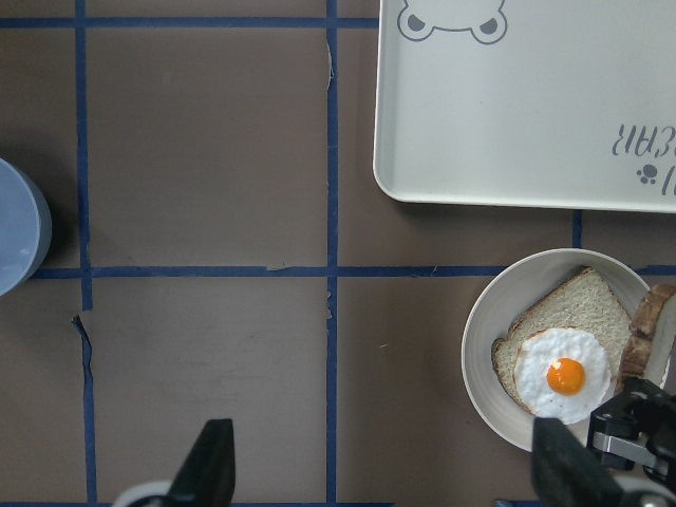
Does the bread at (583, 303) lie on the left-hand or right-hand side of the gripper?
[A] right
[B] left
A
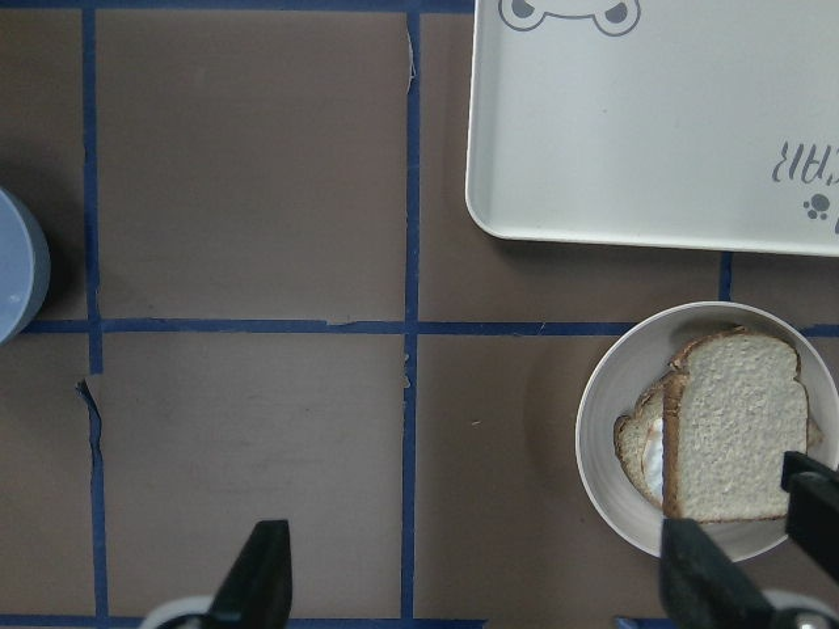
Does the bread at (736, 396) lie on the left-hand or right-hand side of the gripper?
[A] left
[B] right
B
